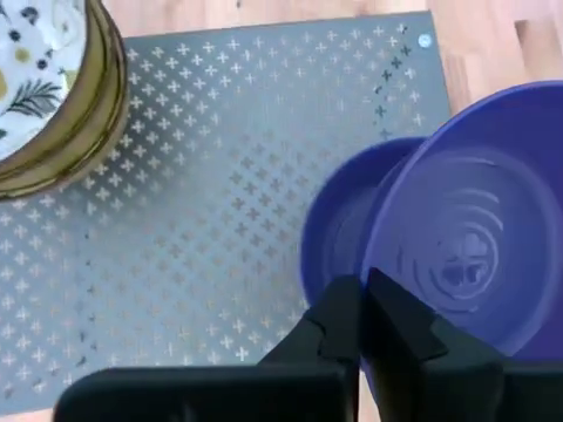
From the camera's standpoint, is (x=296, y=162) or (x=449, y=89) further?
(x=449, y=89)

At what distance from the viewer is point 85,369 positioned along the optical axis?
8.59 inches

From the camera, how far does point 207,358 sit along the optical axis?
0.215 meters

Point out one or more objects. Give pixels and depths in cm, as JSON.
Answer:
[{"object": "glossy blue mini bowl", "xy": [492, 235], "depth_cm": 13.5}]

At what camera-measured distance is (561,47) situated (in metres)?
0.391

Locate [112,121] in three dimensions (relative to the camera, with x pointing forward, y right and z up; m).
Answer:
(0.184, -0.078, 0.042)

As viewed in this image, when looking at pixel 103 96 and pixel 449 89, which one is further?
pixel 449 89

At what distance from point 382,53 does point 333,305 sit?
0.691ft

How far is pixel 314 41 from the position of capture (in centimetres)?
24.5

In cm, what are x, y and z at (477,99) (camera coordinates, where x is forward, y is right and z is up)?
(38.3, 20.8, 11.9)

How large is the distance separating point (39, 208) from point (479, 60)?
1.375 feet

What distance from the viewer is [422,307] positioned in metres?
0.075

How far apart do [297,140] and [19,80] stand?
0.151 m

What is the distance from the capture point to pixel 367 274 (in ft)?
0.310

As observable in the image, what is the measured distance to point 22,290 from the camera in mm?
227

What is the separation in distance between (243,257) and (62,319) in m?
0.106

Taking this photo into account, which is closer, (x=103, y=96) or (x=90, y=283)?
(x=103, y=96)

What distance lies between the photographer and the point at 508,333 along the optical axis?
13.7cm
